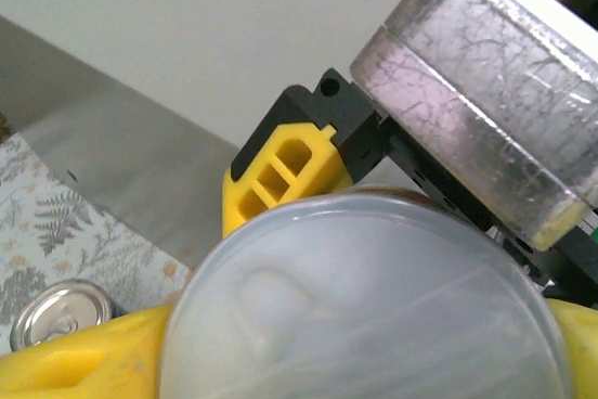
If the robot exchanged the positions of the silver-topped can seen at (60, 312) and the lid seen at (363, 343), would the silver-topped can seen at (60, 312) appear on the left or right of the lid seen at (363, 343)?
right

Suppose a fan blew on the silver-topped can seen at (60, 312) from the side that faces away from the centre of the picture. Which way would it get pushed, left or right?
right

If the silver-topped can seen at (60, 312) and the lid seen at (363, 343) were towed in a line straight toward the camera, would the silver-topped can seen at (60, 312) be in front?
no

